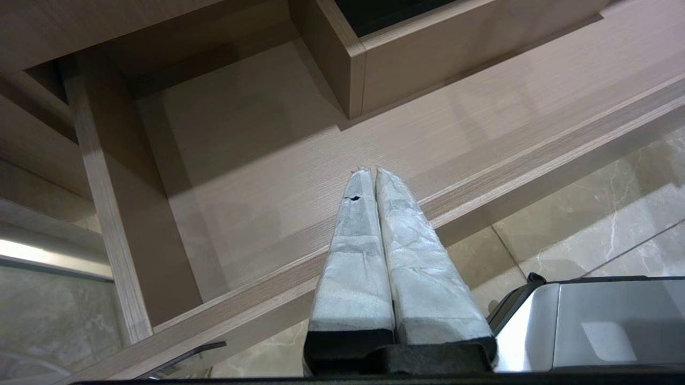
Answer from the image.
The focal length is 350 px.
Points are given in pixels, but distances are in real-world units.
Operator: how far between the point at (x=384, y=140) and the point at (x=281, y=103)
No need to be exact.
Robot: 15 cm.
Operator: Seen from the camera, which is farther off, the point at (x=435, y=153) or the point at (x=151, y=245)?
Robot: The point at (x=435, y=153).
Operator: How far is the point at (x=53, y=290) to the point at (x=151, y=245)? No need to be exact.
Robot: 16 cm.
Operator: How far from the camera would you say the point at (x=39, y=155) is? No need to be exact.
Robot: 36 cm.
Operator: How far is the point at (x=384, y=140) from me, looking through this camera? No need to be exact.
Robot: 44 cm.
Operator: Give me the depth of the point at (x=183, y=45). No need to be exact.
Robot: 46 cm.
